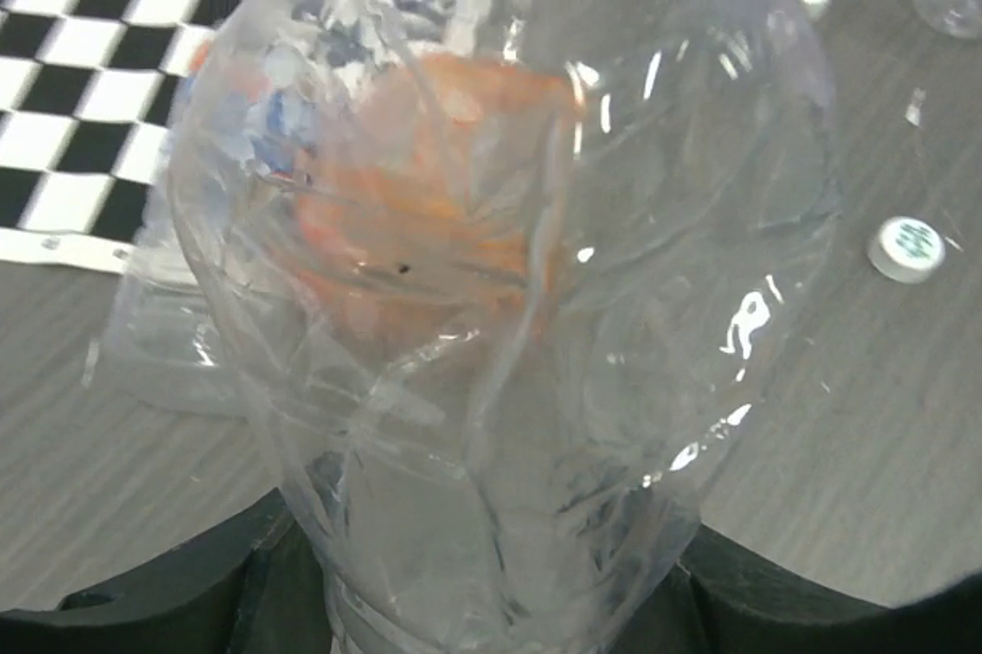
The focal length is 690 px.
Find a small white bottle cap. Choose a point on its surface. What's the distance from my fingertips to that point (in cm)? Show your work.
Where the fingertips would meet: pixel (462, 472), depth ≈ 14.9 cm
Small white bottle cap: pixel (909, 244), depth ≈ 32.9 cm
Forward = object depth - fingertip depth = 32.9 - 14.9 = 18.0 cm
Right of the fingertips ≈ 21.0 cm
Down from the fingertips ≈ -8.6 cm
Total distance = sqrt(forward^2 + right^2 + down^2) = sqrt(18.0^2 + 21.0^2 + (-8.6)^2) = 29.0 cm
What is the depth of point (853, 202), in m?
0.35
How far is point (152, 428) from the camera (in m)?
0.30
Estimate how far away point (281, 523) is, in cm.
10.5
